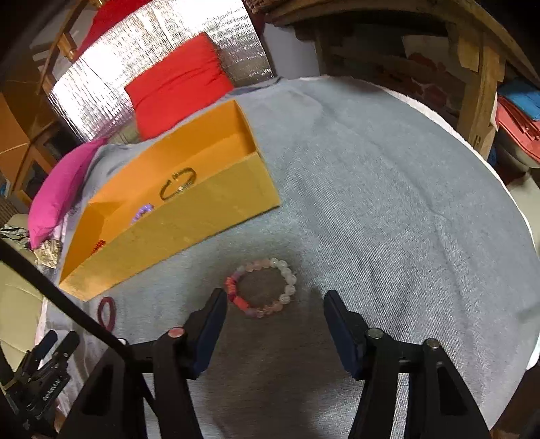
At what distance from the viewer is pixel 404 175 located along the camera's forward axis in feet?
0.562

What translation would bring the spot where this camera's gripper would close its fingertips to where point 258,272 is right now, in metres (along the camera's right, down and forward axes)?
(-0.014, -0.009, 0.038)

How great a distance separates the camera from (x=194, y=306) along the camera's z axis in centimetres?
16.7

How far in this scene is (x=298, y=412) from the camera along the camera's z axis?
0.101 m

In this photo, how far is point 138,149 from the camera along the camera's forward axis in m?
0.509

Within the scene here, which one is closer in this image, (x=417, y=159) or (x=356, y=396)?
(x=356, y=396)

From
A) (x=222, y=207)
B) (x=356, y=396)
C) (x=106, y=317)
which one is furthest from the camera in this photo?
(x=106, y=317)

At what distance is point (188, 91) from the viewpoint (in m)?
0.550

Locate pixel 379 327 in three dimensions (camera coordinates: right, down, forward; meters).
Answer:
(0.071, 0.060, 0.117)

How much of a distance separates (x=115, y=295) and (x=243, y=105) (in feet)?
1.445

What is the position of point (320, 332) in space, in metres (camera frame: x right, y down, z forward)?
(0.032, 0.064, 0.128)

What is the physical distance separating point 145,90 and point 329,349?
0.956 m

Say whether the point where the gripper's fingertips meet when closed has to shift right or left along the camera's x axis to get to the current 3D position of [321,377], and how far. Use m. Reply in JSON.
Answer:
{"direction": "right", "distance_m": 0.030}

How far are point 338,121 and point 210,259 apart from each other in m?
0.239

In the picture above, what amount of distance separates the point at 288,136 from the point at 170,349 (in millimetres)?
268

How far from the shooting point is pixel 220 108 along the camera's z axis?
26.7cm

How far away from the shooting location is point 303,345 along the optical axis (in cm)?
12.7

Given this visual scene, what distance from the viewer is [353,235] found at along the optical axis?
6.20 inches

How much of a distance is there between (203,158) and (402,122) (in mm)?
307

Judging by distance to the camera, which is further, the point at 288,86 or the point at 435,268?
the point at 288,86

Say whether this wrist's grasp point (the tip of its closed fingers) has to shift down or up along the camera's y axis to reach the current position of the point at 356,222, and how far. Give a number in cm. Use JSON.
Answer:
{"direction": "up", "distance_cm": 5.0}

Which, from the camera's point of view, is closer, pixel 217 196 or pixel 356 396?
pixel 356 396

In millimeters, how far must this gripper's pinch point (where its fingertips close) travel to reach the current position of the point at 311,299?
30

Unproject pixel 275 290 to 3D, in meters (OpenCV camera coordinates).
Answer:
(0.001, 0.039, 0.154)

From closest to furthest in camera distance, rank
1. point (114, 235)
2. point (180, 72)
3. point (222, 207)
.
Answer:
1. point (222, 207)
2. point (114, 235)
3. point (180, 72)

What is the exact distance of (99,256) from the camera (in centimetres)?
16.9

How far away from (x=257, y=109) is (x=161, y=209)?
0.300m
